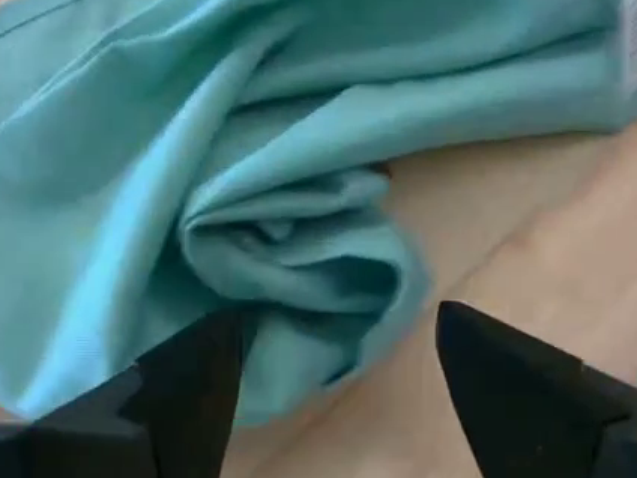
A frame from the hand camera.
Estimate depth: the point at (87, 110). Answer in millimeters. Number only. 178
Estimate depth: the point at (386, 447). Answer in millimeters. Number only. 181
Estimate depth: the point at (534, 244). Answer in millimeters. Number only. 207
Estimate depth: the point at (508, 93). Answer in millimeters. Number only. 196
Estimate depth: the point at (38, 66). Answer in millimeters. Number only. 217
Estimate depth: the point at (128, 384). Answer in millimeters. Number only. 66
